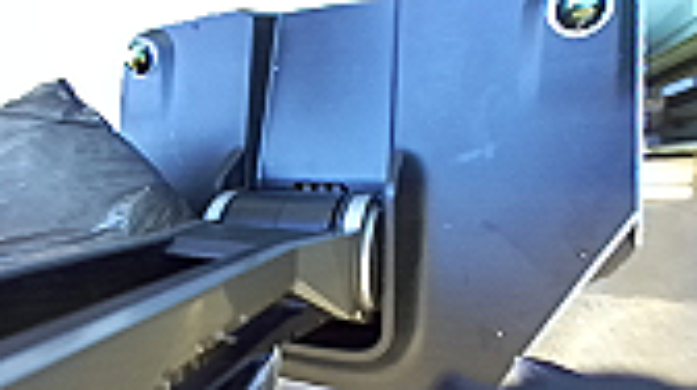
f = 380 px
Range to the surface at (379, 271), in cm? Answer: approx. 38.0cm
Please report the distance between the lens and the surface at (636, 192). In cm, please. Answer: approx. 35.8cm
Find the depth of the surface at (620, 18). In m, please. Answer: approx. 0.364m
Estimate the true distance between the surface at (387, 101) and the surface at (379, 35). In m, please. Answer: approx. 0.084m
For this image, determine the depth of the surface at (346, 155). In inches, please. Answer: approx. 18.2in
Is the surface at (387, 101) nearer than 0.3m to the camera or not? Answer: no
